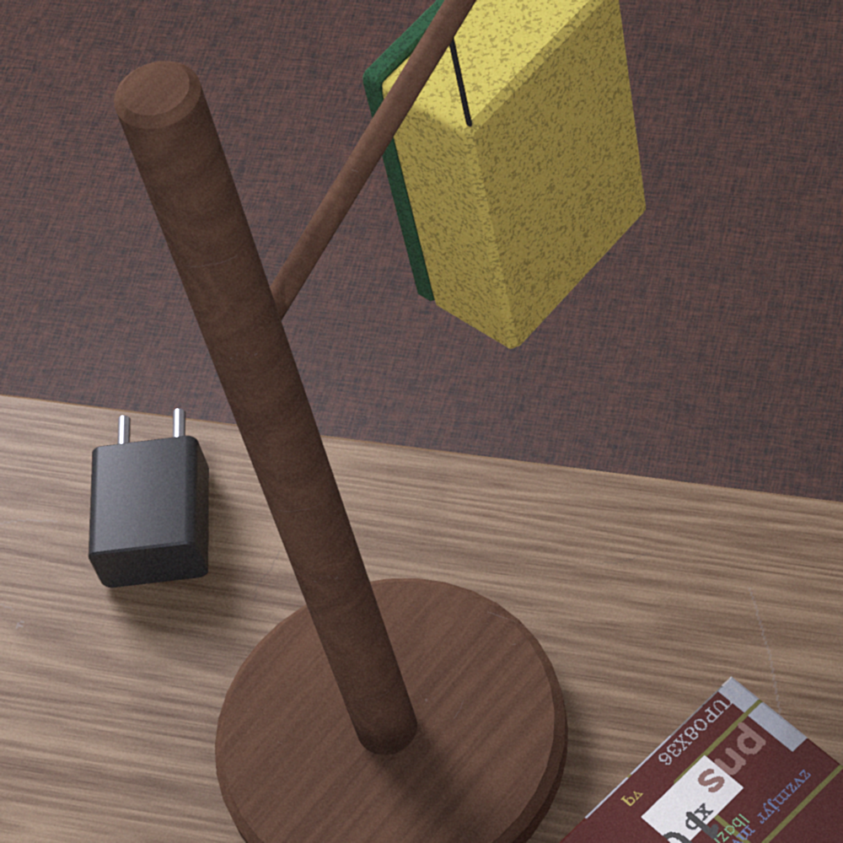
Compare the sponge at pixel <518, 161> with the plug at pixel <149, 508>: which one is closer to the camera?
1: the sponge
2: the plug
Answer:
1: the sponge
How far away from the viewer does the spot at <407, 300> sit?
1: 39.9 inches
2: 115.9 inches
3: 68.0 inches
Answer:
3: 68.0 inches
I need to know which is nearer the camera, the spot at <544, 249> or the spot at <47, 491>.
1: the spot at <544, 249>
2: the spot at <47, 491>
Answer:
1: the spot at <544, 249>
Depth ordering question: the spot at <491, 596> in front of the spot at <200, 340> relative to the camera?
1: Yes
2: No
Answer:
1: Yes
